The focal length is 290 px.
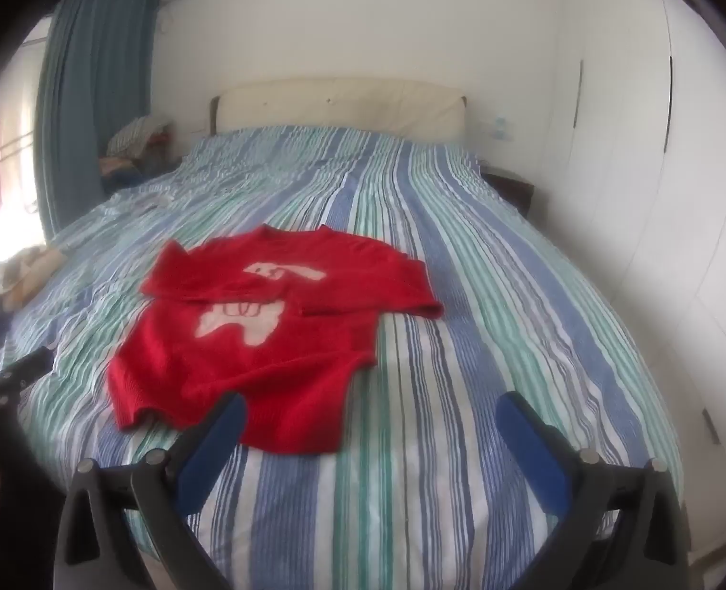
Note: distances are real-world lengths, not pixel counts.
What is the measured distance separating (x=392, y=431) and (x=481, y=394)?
10.5 cm

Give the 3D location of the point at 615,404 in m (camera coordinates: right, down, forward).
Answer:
(0.324, 0.135, 0.255)

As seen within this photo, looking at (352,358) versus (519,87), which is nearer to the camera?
(352,358)

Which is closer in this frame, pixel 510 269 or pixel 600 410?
pixel 600 410

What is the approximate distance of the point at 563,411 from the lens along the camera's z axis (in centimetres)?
25.0

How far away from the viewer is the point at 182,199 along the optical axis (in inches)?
33.19

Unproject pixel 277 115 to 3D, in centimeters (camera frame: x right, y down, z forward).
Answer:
(-51.2, -107.4, 147.7)

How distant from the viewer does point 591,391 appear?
266mm

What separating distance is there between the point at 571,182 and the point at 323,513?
1879 mm

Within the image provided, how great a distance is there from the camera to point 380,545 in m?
0.16

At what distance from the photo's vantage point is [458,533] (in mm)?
168

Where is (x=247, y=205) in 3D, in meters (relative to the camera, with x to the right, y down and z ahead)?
(-0.318, -0.248, 0.743)

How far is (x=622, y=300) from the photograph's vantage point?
904mm

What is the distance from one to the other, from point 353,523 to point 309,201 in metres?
0.72

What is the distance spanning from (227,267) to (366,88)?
4.884 feet

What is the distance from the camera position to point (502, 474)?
21.0 centimetres

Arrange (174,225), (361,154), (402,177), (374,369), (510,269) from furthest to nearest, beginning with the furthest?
(361,154), (402,177), (174,225), (510,269), (374,369)

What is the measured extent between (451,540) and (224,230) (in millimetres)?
668

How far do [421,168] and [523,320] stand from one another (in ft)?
3.31

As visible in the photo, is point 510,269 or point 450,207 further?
point 450,207

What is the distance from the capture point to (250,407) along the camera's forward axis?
24.3 cm

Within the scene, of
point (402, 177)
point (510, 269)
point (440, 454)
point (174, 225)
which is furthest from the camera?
point (402, 177)

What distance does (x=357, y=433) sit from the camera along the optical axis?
24.4 centimetres
